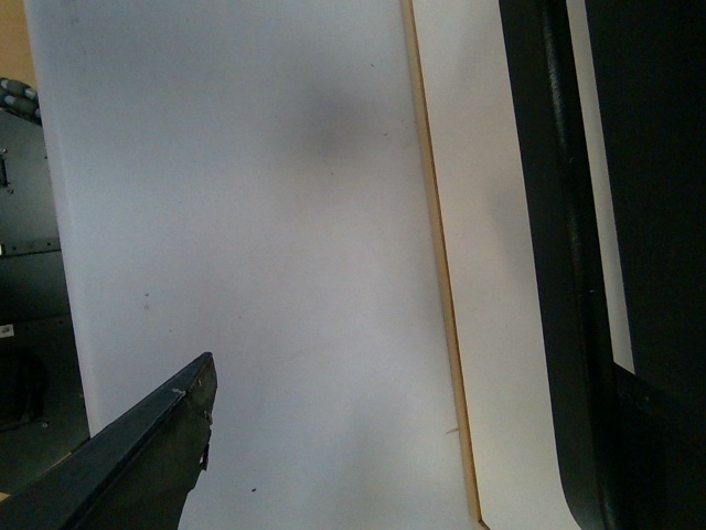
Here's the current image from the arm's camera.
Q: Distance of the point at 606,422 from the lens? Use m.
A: Looks like 0.081 m.
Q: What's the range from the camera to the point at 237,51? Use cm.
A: Around 23.1 cm.
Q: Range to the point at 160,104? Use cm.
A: It's 22.3 cm away.
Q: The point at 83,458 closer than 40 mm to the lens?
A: no
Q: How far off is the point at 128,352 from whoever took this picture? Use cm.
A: 21.7 cm from the camera.
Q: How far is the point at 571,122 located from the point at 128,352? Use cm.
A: That's roughly 21.6 cm.
